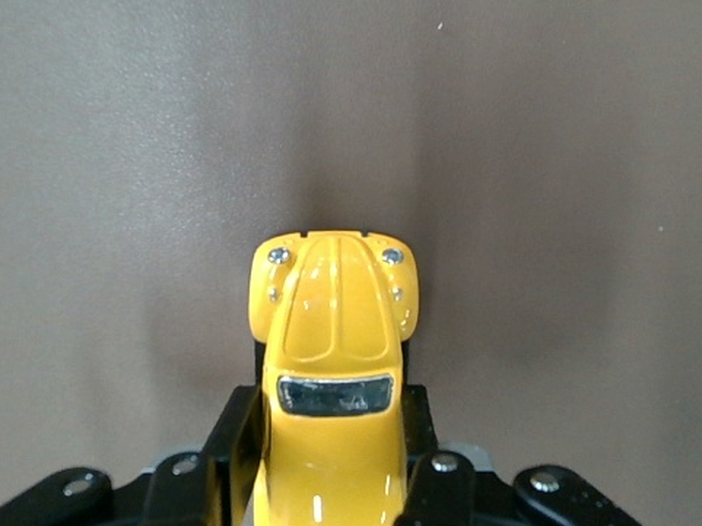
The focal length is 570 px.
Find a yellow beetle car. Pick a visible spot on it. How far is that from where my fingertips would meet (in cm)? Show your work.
Where the fingertips would meet: pixel (327, 416), depth ≈ 16.4 cm
Yellow beetle car: pixel (332, 294), depth ≈ 14.4 cm
Ahead = object depth - fingertip depth = 14.4 - 16.4 = -2.0 cm
Right of the fingertips ≈ 0.2 cm
Down from the fingertips ≈ -3.9 cm
Total distance = sqrt(ahead^2 + right^2 + down^2) = sqrt((-2.0)^2 + 0.2^2 + (-3.9)^2) = 4.4 cm
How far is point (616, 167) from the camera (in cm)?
17.5
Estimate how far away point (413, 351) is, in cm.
17.7
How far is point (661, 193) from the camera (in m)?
0.178
